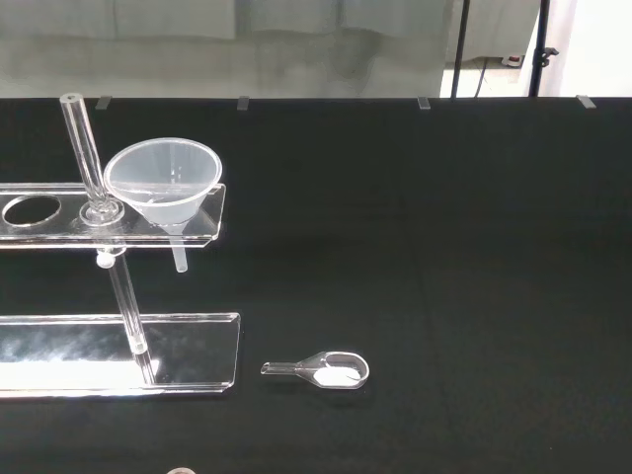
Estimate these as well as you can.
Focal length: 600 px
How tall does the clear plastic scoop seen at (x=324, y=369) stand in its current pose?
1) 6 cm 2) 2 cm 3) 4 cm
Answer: 2) 2 cm
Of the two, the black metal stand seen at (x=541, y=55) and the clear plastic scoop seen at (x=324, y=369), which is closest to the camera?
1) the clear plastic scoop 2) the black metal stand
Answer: 1) the clear plastic scoop
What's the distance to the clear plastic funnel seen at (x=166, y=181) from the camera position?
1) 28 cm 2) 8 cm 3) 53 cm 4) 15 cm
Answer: 3) 53 cm
